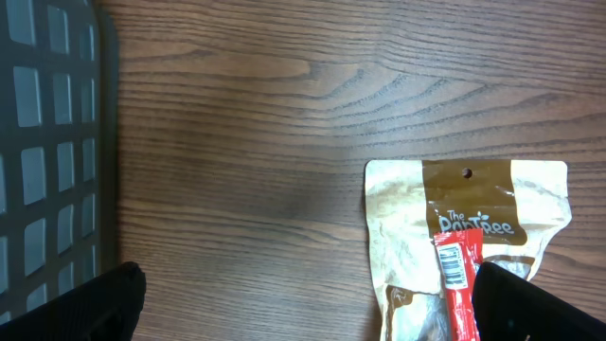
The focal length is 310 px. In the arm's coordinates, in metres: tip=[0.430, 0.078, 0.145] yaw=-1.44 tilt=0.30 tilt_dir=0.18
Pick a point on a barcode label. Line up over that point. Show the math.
Barcode label: pixel (456, 268)
Where the gripper would land: (304, 183)
Error right in the image: about 0.111 m
Error up in the image: about -0.055 m
Image right, in the arm's axes = (cos(yaw), sin(yaw)) = (cos(-1.44), sin(-1.44)) = (0.130, -0.991)
Image up, in the arm's axes = (-sin(yaw), cos(yaw)) = (0.991, 0.130)
Move = error right * image right + error up * image up = 0.111 * (0.130, -0.991) + (-0.055) * (0.991, 0.130) = (-0.040, -0.117) m
Target = tip + move = (0.430, 0.078) + (-0.040, -0.117) = (0.390, -0.039) m
Length of the move = sqrt((-0.040)^2 + (-0.117)^2) = 0.124 m
Lined up before moving (within 0.02 m)? 0.124 >= 0.02, so no
